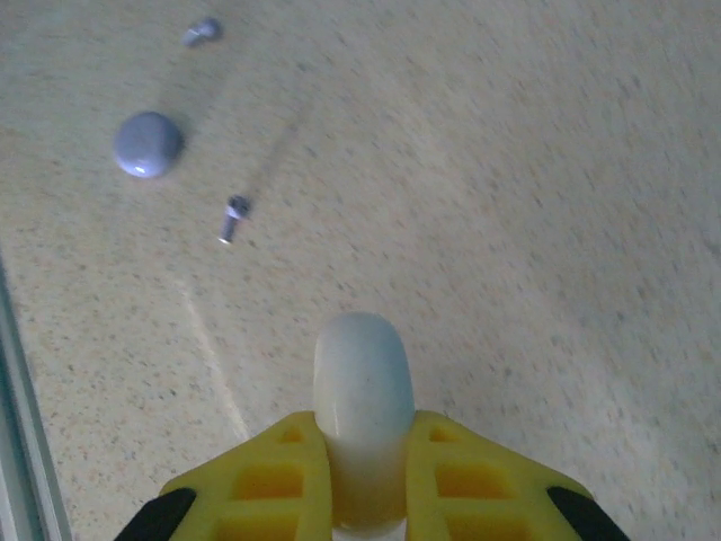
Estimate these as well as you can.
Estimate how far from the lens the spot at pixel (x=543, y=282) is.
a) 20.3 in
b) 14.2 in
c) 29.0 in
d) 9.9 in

d

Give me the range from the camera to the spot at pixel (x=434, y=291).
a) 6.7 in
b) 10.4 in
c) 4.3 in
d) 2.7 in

b

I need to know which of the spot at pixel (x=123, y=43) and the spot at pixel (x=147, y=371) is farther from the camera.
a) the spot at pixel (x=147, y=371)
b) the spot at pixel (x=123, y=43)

b

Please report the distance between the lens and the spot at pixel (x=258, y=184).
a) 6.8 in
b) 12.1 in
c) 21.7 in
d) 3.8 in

b

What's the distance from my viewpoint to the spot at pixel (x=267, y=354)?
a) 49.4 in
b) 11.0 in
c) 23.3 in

b

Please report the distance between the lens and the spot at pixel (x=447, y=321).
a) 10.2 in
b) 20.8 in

a

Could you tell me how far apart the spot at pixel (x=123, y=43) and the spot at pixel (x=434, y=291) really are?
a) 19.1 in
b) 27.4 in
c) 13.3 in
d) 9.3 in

c

